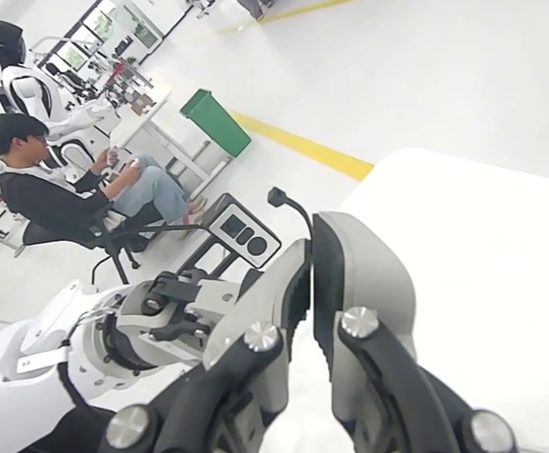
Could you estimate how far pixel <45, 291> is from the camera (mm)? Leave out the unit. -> 3536
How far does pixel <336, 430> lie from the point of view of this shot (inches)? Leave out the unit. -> 13.4
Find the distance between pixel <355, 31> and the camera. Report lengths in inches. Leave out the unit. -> 106.0
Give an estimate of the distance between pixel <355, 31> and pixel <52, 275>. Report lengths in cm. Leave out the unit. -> 348.6
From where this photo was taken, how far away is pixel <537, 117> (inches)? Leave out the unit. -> 47.3
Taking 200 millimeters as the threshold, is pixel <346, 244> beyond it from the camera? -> nope
